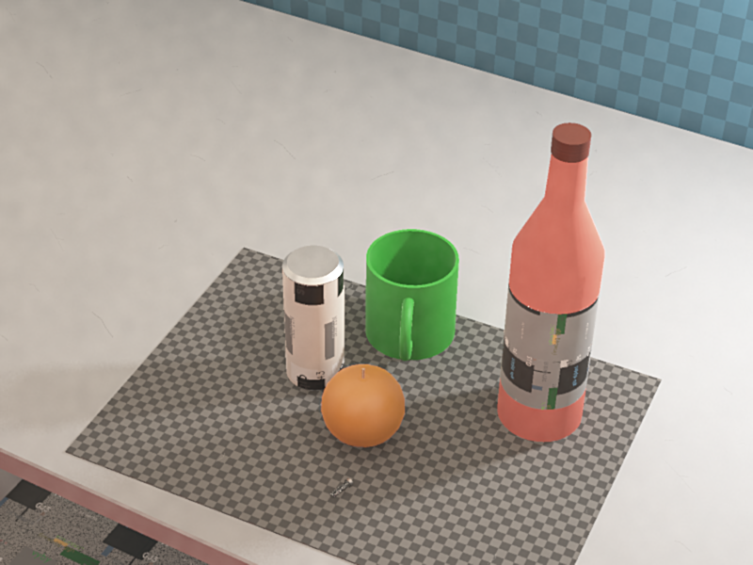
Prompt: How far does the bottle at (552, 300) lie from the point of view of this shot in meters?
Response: 1.18

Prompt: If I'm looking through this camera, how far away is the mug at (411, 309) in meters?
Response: 1.31

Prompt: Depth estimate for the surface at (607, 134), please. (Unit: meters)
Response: 1.66

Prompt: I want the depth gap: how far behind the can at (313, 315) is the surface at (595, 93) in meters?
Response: 0.44

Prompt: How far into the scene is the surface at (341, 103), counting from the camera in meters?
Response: 1.70

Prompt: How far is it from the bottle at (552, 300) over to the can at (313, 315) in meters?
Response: 0.22

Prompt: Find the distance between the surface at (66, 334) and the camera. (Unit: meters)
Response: 1.39

